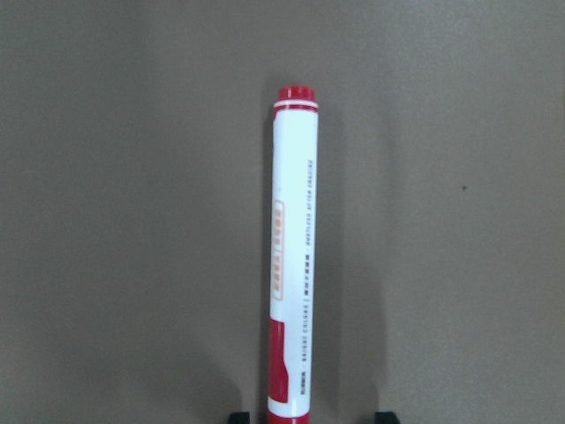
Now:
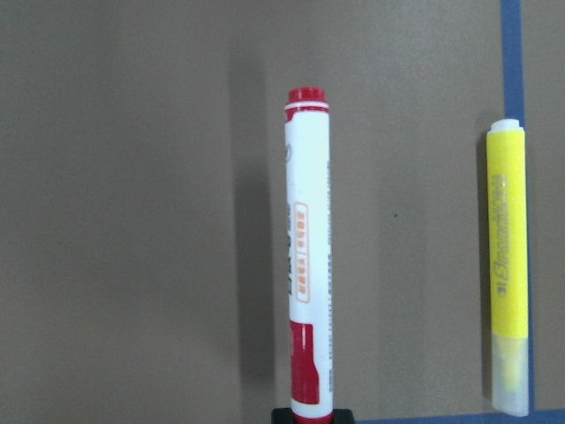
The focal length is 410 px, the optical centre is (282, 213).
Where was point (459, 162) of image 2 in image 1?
[544, 120]
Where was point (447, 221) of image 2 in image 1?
[528, 194]
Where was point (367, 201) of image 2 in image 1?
[428, 170]
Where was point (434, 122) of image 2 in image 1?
[513, 68]
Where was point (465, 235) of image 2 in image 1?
[552, 211]
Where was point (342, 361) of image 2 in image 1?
[396, 369]
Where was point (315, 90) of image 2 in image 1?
moved
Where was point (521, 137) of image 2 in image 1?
out of view
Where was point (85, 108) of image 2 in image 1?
[76, 58]
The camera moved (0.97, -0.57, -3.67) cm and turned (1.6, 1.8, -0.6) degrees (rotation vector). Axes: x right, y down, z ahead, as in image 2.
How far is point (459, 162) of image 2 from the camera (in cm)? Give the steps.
Same point in image 1: (544, 120)
Lens distortion: small
Corrected for the turn = (544, 120) rotated by (-1.6, -1.8, 0.6) degrees = (526, 136)
Disparity in x = 526 − 459 = 67 px
Pixels from centre = 526 − 282 = 244 px
Depth = (focal length × move right − pixels from centre × move ahead) ÷ disparity = (410 × 0.97 − 244 × (-3.67)) ÷ 67 = (397.7 − (-895.48)) ÷ 67 = 1293.18 ÷ 67 = 19.3 cm
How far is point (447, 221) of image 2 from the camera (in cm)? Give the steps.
Same point in image 1: (528, 194)
Lens distortion: small
Corrected for the turn = (528, 194) rotated by (-1.6, -1.8, 0.6) degrees = (511, 208)
Disparity in x = 511 − 447 = 64 px
Pixels from centre = 511 − 282 = 229 px
Depth = (focal length × move right − pixels from centre × move ahead) ÷ disparity = (410 × 0.97 − 229 × (-3.67)) ÷ 64 = (397.7 − (-840.43)) ÷ 64 = 1238.13 ÷ 64 = 19.3 cm
